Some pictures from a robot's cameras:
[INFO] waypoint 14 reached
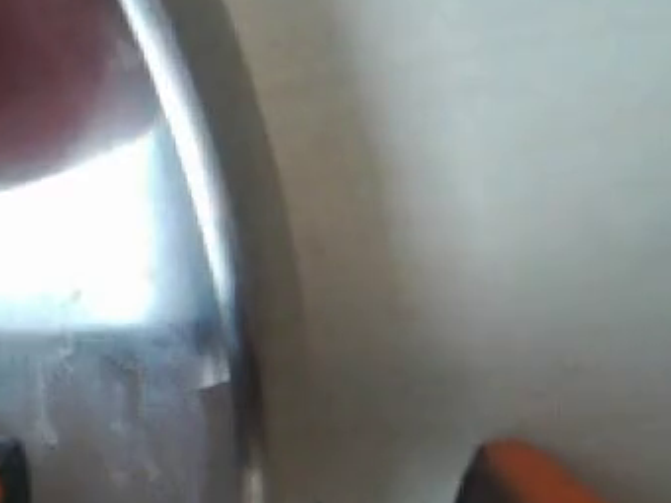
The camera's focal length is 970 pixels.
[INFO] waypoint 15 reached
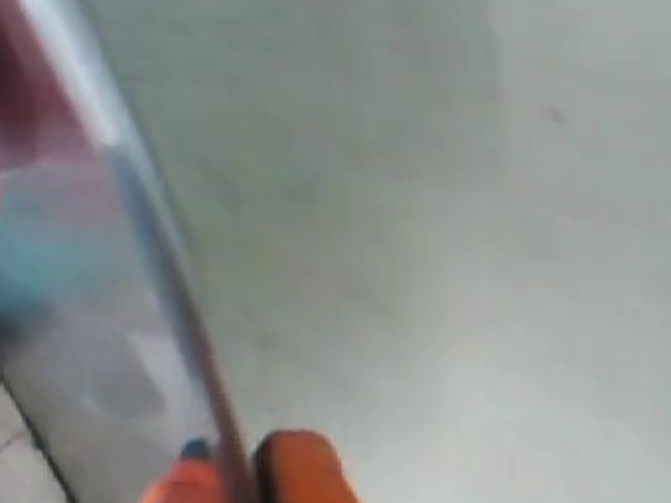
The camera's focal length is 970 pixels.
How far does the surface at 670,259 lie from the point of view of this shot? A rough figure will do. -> 13 cm
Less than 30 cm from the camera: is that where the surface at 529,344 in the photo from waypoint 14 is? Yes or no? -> yes
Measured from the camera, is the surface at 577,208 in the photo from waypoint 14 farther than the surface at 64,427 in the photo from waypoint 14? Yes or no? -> no
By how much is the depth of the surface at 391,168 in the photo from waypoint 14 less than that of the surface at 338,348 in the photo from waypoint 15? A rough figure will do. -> 6 cm
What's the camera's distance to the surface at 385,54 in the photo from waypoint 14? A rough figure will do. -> 12 cm
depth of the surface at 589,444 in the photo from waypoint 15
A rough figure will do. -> 15 cm
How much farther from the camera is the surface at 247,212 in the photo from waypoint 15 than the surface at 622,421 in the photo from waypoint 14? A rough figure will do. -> 7 cm
